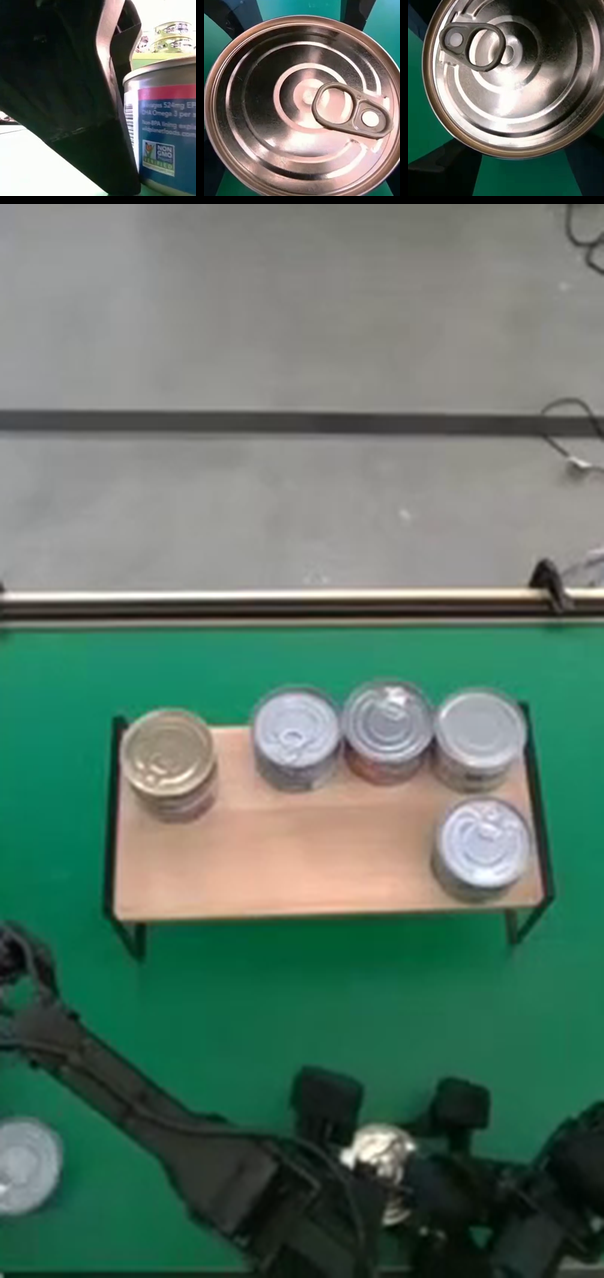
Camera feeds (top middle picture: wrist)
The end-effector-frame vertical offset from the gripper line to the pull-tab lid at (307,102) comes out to 22 mm up.
